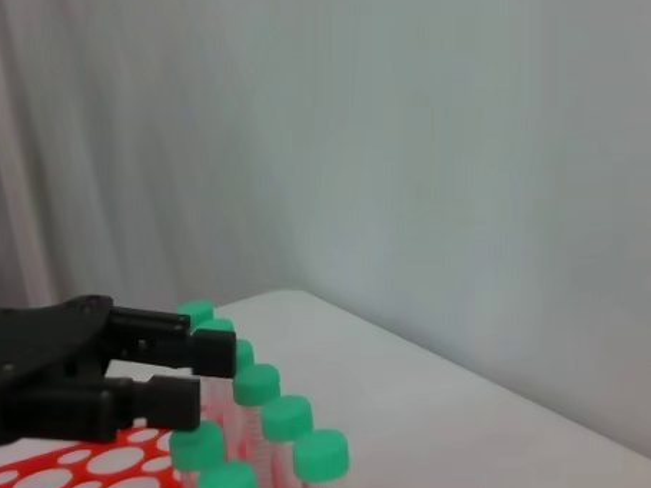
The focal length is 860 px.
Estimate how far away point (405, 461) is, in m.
0.522
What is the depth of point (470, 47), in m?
0.569
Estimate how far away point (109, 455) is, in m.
0.455
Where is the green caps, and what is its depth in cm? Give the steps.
Location: (256, 382)
Edge pixels: (233, 385), (279, 385)
Span in pixels = 279 - 233 = 46 px
Actual span ≈ 2.0 cm
Depth = focal length × actual span / span in pixels = 860 × 2.0 / 46 = 37.4 cm
